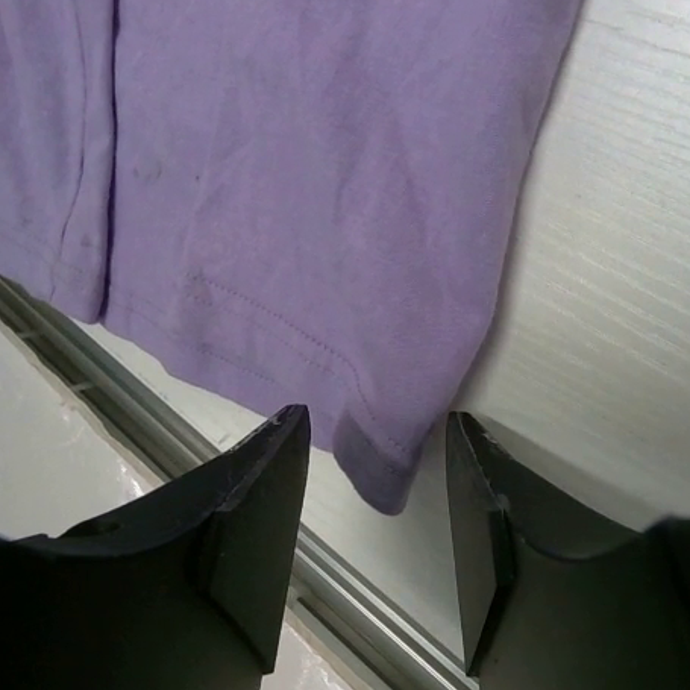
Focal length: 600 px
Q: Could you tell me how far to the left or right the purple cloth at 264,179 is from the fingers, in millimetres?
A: left 35
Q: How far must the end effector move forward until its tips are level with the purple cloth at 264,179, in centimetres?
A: 7.4
